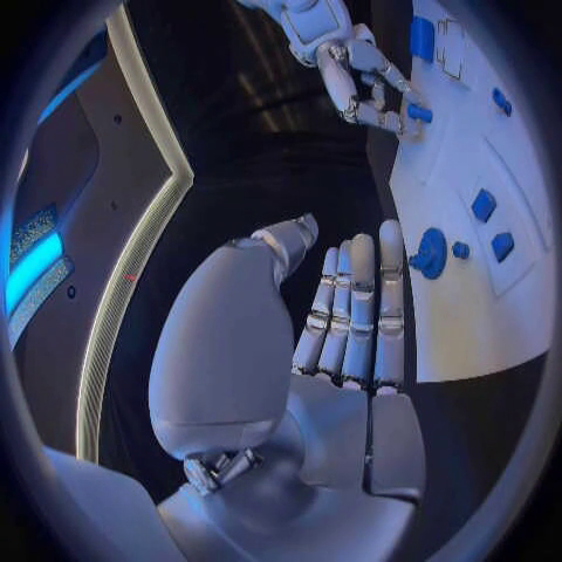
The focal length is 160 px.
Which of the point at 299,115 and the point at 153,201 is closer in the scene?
the point at 299,115

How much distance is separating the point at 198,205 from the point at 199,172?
29.5cm

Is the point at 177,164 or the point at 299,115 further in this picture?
the point at 177,164

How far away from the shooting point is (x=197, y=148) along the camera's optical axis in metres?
0.977

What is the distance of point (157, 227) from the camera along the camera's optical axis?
1089 mm

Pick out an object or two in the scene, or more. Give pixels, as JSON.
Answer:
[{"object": "board", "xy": [468, 316]}]

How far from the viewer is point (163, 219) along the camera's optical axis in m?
1.109

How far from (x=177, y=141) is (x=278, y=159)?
826 millimetres

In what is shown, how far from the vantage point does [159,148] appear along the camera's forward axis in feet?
2.730

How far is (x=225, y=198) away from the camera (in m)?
1.009

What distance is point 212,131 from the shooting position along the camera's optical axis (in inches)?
34.42

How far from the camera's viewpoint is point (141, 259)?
40.50 inches

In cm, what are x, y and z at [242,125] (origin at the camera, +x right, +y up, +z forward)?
(-25.9, 80.8, 82.7)

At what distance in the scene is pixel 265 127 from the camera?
81.3 centimetres

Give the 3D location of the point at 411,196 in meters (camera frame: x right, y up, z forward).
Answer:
(0.251, 0.131, 0.229)

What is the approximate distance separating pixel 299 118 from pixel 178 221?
109.5cm

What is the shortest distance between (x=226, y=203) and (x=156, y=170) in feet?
2.300
